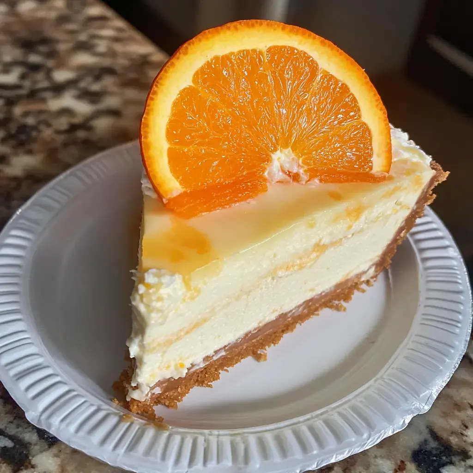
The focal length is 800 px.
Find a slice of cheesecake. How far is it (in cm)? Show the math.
Pixel: (260, 270)
Edges: (120, 379), (435, 164)
Apparent size = √((435 − 120)² + (379 − 164)²) = 381 px
True size ≈ 10.9 cm
Distance from the camera = focal length × true size ÷ apparent size = 800 × 10.9 ÷ 381 = 22.9 cm
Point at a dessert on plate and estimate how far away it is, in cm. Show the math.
Pixel: (260, 202)
Edges: (152, 415), (334, 45)
Apparent size = √((334 − 152)² + (415 − 45)²) = 412 px
True size ≈ 11.7 cm
Distance from the camera = focal length × true size ÷ apparent size = 800 × 11.7 ÷ 412 = 22.7 cm
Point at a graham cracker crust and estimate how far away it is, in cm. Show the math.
Pixel: (274, 326)
Edges: (132, 411), (447, 175)
Apparent size = √((447 − 132)² + (411 − 175)²) = 394 px
True size ≈ 12.2 cm
Distance from the camera = focal length × true size ÷ apparent size = 800 × 12.2 ÷ 394 = 24.8 cm
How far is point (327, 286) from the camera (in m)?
0.26
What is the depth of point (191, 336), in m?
0.23
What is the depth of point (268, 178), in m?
0.23
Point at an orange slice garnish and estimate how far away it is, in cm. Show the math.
Pixel: (259, 116)
Edges: (140, 133), (380, 103)
Apparent size = √((380 − 140)² + (133 − 103)²) = 242 px
True size ≈ 6.8 cm
Distance from the camera = focal length × true size ÷ apparent size = 800 × 6.8 ÷ 242 = 22.5 cm
